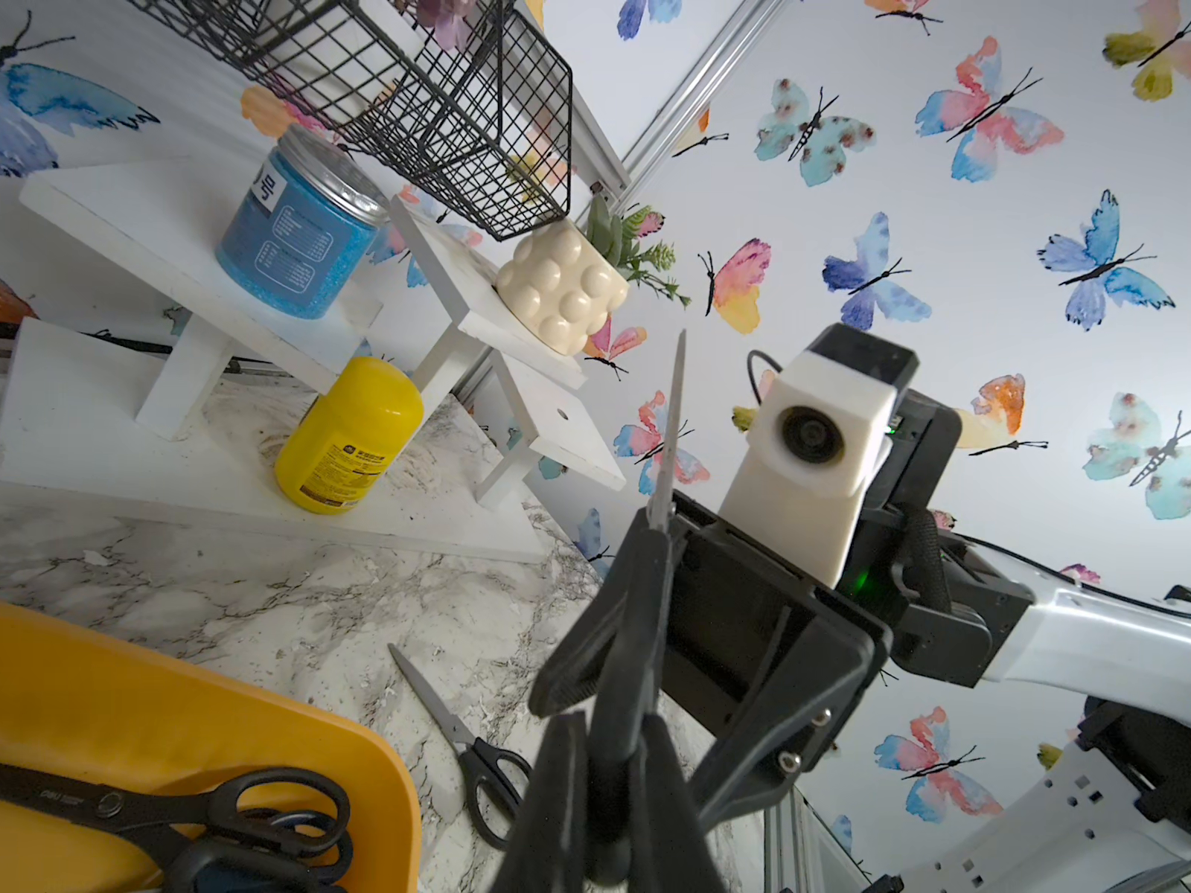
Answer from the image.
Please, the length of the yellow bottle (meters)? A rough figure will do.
0.13 m
